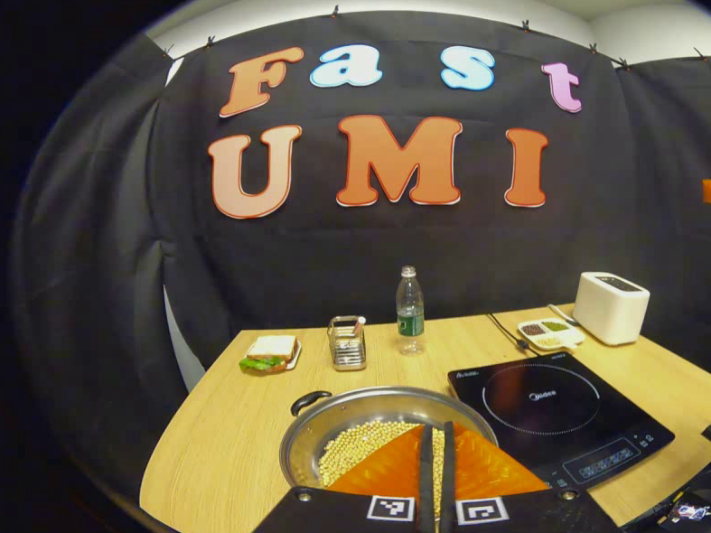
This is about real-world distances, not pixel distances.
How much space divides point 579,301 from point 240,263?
1.012 metres

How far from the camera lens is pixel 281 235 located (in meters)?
0.847

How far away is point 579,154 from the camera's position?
0.714m

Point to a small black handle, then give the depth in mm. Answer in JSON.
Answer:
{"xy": [309, 399], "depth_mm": 407}

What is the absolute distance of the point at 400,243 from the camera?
33.19 inches

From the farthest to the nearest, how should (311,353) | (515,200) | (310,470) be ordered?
(515,200), (311,353), (310,470)

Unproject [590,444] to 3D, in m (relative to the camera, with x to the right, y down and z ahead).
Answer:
(0.281, 0.266, 0.209)

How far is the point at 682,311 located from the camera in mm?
499

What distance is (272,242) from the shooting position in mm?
856

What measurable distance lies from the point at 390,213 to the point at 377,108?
36.3 centimetres

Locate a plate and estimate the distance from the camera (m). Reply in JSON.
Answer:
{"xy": [294, 358], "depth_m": 0.630}

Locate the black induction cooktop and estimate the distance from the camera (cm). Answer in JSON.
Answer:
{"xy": [559, 414], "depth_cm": 28.7}

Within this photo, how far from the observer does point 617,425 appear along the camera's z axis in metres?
0.216

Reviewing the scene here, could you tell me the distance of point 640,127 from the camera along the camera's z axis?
51.7 cm

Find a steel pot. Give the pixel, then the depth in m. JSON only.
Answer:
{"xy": [351, 409], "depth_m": 0.386}

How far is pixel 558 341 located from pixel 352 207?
679 millimetres

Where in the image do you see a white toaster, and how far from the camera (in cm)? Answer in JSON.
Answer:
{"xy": [611, 307], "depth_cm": 46.1}

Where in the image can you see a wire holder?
(347, 343)

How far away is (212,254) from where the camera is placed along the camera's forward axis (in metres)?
0.875

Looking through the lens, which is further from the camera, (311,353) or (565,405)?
(311,353)

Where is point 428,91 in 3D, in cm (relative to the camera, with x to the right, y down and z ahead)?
(17.1, -59.7, 69.8)

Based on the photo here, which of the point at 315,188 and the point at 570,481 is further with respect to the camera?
the point at 315,188

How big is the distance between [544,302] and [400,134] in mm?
823
